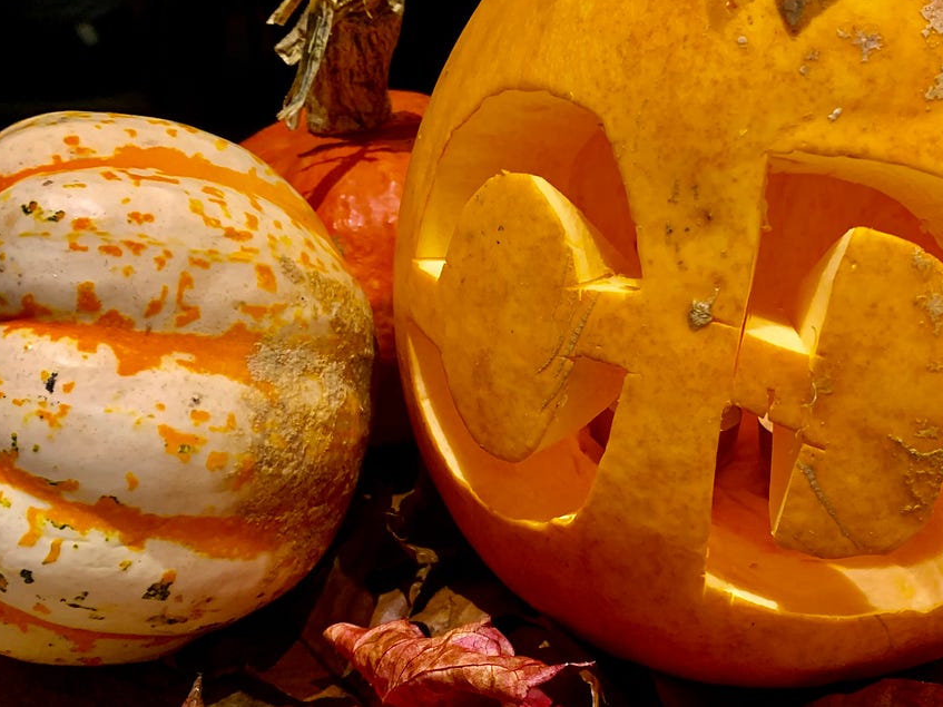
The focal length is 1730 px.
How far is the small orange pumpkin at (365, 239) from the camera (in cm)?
62.1
